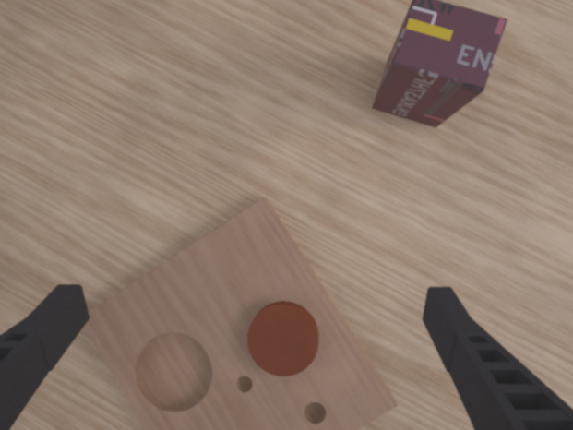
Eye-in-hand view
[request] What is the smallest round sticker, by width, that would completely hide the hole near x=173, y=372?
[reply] 3.9 cm
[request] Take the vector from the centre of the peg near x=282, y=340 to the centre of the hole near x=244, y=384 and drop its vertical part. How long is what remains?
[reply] 3.1 cm
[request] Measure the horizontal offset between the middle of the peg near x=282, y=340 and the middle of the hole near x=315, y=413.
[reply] 4.0 cm
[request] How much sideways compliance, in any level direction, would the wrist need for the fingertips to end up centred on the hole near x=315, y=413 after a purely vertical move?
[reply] 6.9 cm
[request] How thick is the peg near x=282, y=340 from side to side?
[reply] 3.4 cm
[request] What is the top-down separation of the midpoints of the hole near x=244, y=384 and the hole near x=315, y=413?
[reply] 3.7 cm
